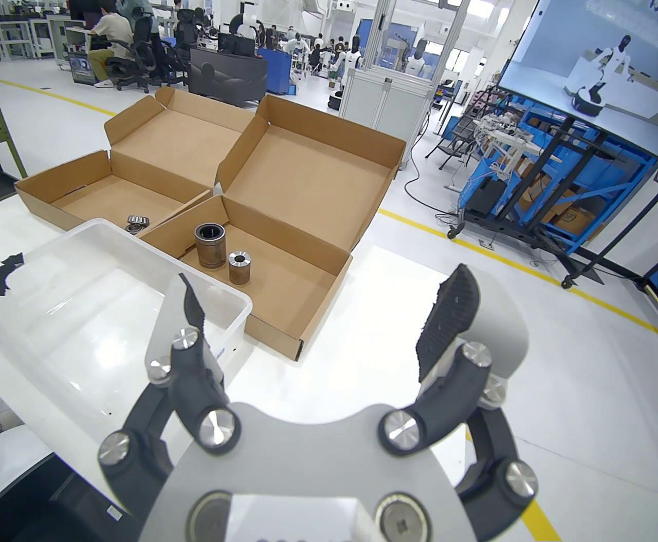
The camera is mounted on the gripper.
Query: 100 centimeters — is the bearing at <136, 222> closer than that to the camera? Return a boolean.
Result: true
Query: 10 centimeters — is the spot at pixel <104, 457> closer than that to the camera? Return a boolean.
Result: true
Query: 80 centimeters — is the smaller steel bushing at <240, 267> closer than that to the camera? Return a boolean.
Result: true
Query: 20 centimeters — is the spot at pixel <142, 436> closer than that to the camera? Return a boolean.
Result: true
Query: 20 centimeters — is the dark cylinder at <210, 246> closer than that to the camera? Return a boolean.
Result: false
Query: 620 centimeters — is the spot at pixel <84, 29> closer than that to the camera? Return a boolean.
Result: true
